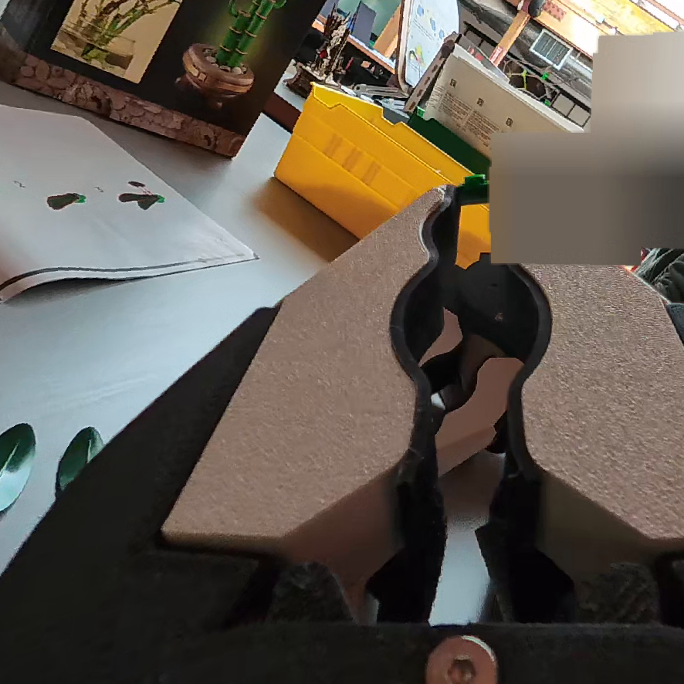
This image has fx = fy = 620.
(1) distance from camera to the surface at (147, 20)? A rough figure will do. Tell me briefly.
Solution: About 48 cm from the camera.
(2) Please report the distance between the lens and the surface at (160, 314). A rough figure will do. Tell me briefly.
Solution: Roughly 34 cm.
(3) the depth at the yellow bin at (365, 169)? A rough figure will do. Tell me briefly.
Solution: Roughly 60 cm from the viewpoint.
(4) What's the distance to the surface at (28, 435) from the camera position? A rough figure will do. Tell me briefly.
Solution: It's about 24 cm away.
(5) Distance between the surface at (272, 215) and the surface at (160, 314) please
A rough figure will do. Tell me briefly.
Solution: 23 cm
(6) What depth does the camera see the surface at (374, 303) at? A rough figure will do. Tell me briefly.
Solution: Depth: 10 cm.
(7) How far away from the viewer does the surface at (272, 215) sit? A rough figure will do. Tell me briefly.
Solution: It's about 55 cm away.
